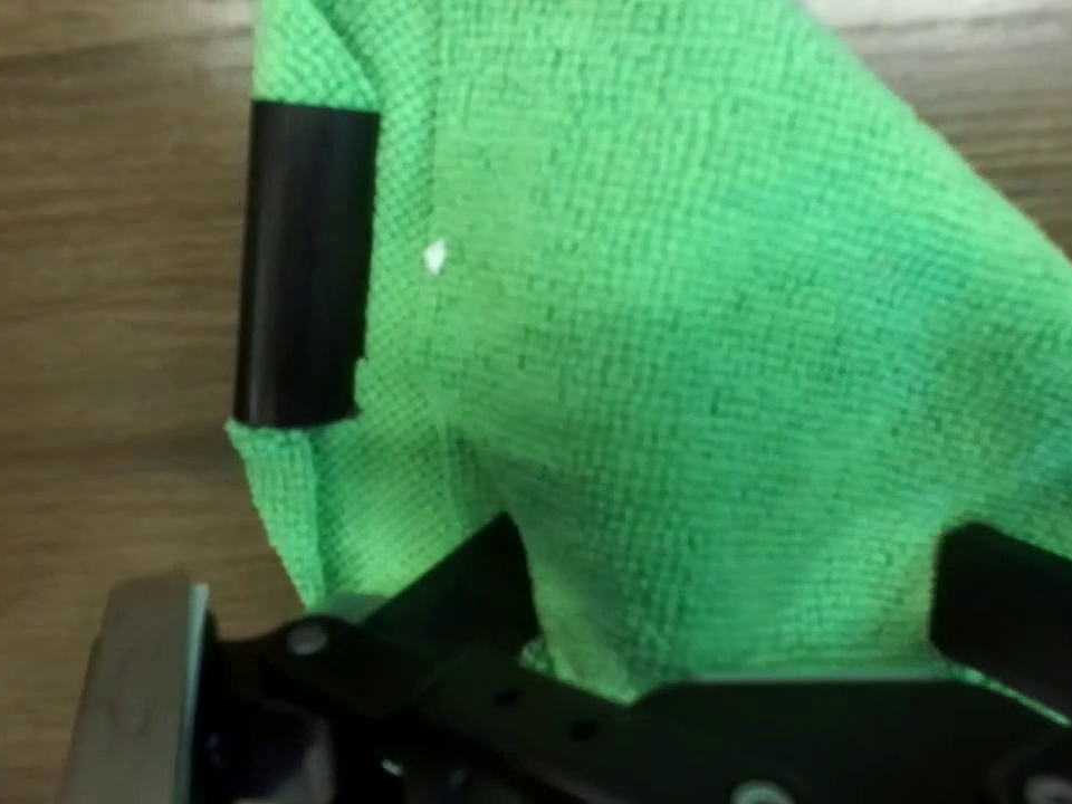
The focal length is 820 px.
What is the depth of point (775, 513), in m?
0.134
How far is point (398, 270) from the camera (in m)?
0.131
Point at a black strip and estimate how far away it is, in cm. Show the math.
Location: (305, 268)
Opposite edges: (295, 428), (316, 106)
Apparent size = sqrt((316 - 295)**2 + (428 - 106)**2) = 323 px
Actual size ~ 4.9 cm
Depth = focal length * actual size / apparent size = 820 * 4.9 / 323 = 12.4 cm
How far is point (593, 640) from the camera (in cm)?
13.8
